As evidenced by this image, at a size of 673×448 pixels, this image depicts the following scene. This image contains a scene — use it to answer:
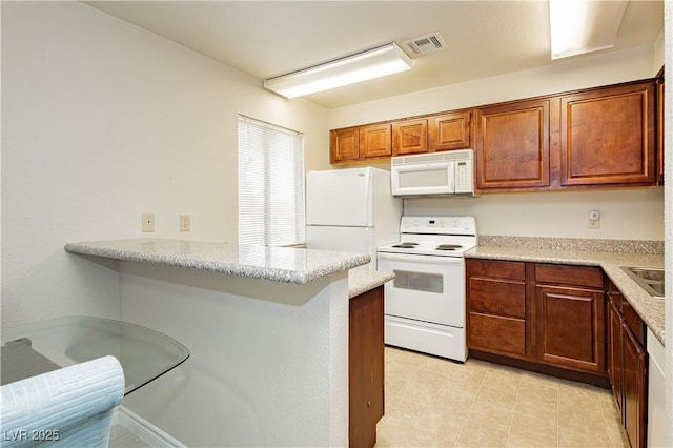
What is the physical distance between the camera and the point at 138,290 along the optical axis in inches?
77.2

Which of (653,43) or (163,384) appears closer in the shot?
(163,384)

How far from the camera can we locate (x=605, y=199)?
2.80m

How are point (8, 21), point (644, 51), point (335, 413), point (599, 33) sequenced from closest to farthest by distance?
point (335, 413) < point (8, 21) < point (599, 33) < point (644, 51)

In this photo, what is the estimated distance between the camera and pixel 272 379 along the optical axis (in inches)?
54.4

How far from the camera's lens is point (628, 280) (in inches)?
70.1

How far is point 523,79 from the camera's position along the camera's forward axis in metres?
3.00

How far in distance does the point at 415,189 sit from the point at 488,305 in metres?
1.23

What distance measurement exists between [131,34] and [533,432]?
3433 millimetres

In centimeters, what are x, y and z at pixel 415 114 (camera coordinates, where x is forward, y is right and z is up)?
(353, 82, 113)

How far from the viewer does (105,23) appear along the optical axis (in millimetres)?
2064

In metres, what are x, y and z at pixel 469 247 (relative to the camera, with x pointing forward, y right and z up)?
(3.18, 1.23, -0.22)

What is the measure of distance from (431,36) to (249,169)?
1.81m

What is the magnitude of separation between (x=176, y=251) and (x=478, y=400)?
2124 mm

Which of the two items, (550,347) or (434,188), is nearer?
(550,347)

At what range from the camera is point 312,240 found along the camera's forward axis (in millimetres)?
3582

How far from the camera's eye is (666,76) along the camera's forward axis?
71 centimetres

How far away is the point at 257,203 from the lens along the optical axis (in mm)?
3197

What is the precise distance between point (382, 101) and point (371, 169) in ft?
3.32

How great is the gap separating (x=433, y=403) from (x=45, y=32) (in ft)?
10.3

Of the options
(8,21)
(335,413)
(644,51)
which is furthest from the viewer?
(644,51)

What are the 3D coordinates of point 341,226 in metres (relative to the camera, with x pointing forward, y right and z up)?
(3.38, 0.05, -0.03)

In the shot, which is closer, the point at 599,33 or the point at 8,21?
the point at 8,21
